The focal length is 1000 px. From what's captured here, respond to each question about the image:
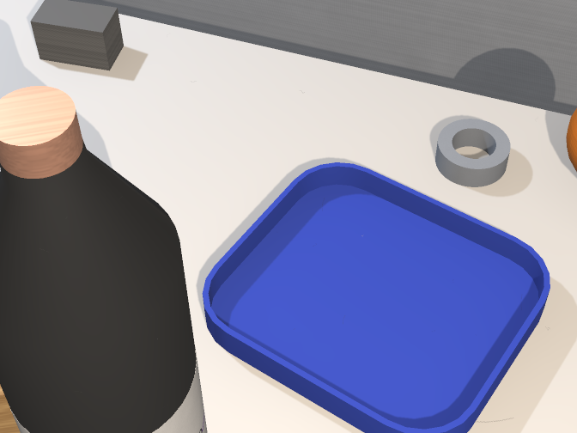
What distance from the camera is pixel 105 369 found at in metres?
0.386

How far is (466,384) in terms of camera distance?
62.6 cm

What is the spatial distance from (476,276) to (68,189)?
0.392 m

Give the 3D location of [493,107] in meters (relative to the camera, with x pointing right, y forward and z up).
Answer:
(0.161, 0.795, 0.085)

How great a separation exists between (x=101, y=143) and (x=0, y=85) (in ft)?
0.378

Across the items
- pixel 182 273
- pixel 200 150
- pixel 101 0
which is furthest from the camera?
pixel 101 0

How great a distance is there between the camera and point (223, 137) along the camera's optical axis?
2.550 feet

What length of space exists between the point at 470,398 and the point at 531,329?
6.5 cm

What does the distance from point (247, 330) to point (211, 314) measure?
0.029 meters

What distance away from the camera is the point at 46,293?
0.362 meters

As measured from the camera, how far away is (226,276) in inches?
26.73

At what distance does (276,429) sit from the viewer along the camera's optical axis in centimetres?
61.0

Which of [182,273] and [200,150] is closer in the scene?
[182,273]

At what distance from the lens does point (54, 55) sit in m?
0.834

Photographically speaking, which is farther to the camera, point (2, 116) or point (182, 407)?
point (182, 407)

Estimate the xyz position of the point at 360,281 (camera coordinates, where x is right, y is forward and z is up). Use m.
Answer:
(0.048, 0.680, -0.044)

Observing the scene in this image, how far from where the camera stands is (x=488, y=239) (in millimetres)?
690
